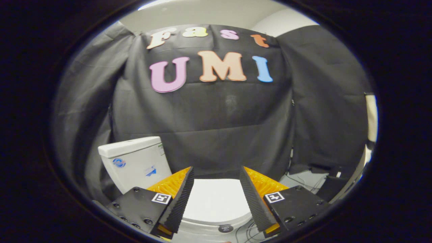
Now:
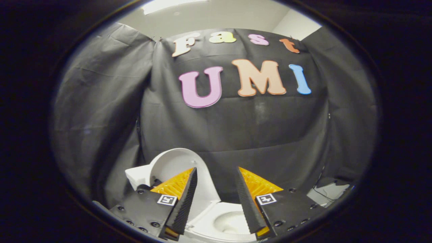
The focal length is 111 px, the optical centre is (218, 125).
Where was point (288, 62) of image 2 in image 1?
[253, 54]
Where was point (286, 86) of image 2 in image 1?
[247, 74]
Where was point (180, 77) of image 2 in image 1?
[151, 67]
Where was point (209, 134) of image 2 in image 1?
[174, 116]
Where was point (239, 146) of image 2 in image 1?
[201, 127]
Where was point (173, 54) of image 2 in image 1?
[148, 47]
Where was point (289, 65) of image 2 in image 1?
[253, 57]
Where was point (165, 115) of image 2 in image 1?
[135, 101]
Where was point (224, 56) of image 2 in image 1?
[192, 48]
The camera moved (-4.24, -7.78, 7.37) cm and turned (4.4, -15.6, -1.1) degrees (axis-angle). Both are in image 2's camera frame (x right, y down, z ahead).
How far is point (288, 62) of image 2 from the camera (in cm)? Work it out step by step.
Match in image 1: (253, 54)
Lens distortion: too large to triangulate
Depth by eye ≈ 59.1 cm
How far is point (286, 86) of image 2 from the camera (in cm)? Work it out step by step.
Match in image 1: (247, 74)
Lens distortion: too large to triangulate
Depth by eye ≈ 60.5 cm
